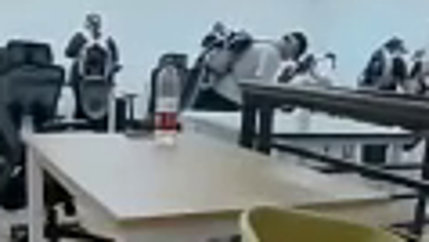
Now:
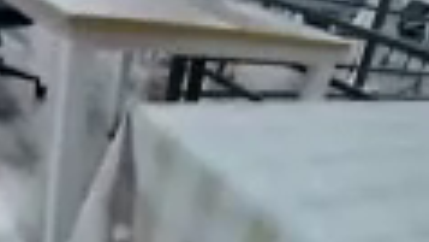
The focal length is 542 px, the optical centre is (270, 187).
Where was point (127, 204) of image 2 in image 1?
out of view
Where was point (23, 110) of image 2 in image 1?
out of view
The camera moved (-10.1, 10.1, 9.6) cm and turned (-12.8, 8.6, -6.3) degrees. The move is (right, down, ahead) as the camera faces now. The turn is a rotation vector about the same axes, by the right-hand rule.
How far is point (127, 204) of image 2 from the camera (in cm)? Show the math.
Match in image 1: out of view, so can't triangulate
Depth by eye ≈ 56.1 cm
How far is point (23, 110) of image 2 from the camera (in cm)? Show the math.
Match in image 1: out of view, so can't triangulate
Depth by eye ≈ 248.1 cm
